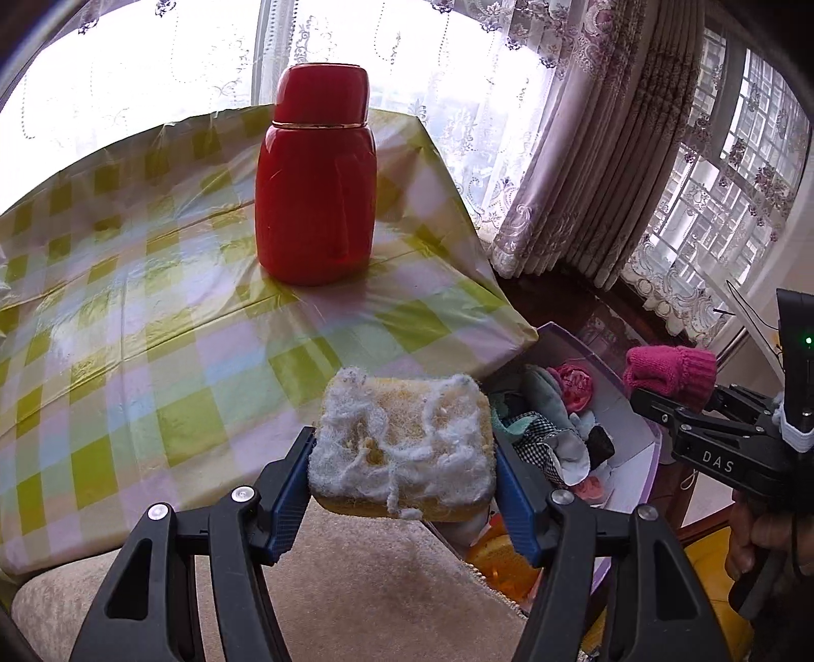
Operator: What would you say the width of the yellow sponge at (402, 443) is?
Robot: 0.059 metres.
Operator: Does the yellow sponge at (402, 443) or the beige cushion at (356, 586) sit farther from the camera?
Robot: The beige cushion.
